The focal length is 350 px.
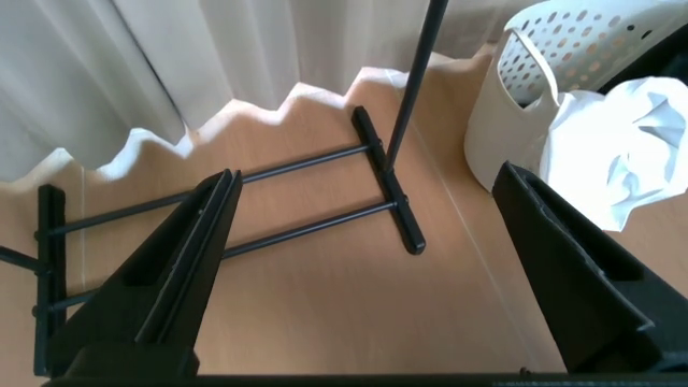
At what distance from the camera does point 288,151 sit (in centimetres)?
90.7

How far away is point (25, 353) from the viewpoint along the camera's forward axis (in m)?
0.669

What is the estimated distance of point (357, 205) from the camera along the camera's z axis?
0.843m

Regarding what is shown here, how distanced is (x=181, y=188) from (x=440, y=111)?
709mm

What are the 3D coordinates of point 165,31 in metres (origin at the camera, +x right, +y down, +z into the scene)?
(-0.327, -0.298, 0.643)

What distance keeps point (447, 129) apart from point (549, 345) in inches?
22.00

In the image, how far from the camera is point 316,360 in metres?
0.686

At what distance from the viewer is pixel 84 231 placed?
0.790 meters

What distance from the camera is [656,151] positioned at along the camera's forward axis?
0.518m

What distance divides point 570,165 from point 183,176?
80.3 centimetres

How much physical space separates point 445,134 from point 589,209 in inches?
18.35

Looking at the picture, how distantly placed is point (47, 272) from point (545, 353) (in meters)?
1.035

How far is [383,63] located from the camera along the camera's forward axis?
965 mm

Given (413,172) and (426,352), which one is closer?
(426,352)

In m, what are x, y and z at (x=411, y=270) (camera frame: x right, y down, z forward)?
(0.150, 0.169, 0.776)

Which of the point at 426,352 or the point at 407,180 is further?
the point at 407,180

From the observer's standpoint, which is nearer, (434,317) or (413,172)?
(434,317)

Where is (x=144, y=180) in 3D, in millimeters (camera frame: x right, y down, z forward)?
(-484, -33, 854)

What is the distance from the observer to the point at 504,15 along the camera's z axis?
0.905 metres

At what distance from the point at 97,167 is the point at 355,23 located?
0.700 meters

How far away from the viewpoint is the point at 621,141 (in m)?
0.504
